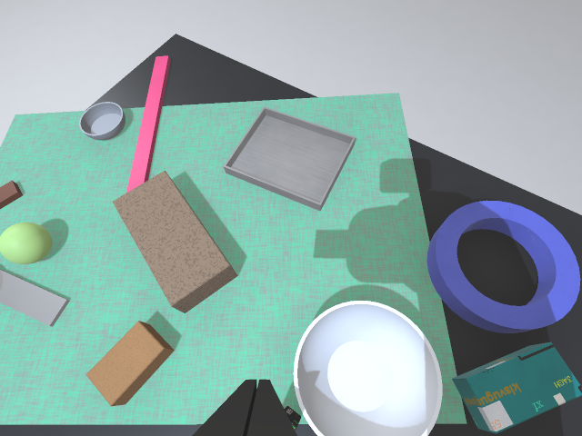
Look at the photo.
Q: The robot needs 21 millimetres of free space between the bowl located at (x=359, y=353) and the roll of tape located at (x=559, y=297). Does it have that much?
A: Yes.
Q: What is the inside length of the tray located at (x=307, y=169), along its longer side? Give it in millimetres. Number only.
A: 107
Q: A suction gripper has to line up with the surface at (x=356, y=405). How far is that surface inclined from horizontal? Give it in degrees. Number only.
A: 1
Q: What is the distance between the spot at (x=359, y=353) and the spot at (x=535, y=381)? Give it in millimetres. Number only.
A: 120
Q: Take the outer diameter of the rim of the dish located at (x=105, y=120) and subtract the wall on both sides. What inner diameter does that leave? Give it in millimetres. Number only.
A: 47
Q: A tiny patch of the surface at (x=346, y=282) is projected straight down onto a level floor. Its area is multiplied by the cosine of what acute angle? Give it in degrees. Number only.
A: 0
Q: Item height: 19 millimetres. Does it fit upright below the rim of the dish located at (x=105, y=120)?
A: No.
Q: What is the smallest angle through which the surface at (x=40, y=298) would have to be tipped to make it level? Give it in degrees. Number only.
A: 0
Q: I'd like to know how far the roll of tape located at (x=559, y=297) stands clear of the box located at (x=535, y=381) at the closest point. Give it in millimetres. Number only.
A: 11
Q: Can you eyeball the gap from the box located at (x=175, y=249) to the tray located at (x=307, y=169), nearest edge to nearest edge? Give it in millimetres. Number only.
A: 51
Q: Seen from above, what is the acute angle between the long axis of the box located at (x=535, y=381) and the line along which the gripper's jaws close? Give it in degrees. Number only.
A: 20
